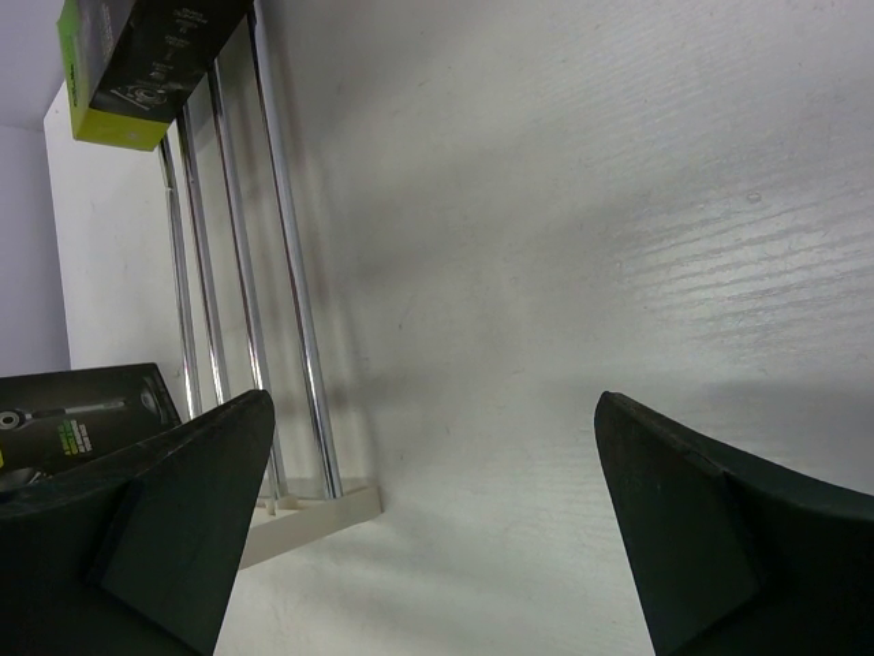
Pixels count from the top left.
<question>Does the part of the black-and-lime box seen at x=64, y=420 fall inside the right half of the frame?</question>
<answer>no</answer>
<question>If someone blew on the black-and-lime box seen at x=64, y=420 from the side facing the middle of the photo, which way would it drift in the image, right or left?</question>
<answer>left</answer>
